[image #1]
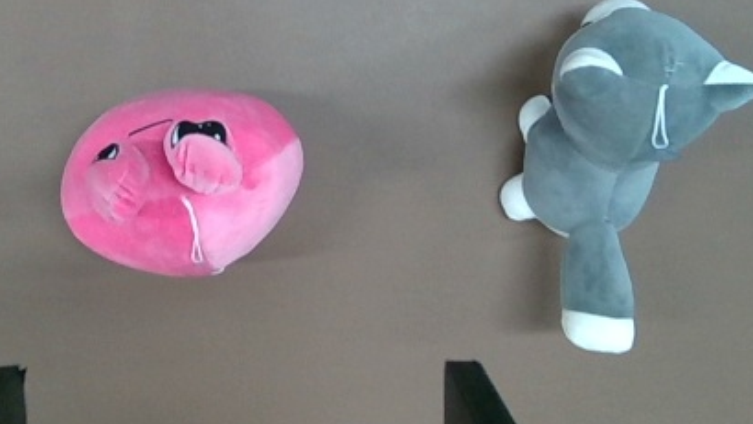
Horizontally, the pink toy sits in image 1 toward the left.
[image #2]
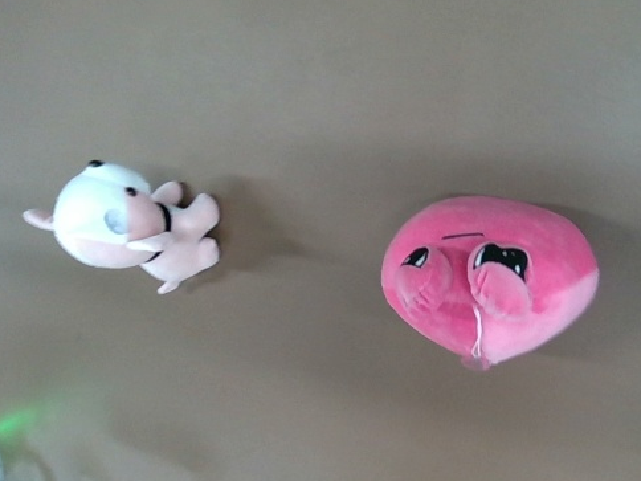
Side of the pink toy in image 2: right.
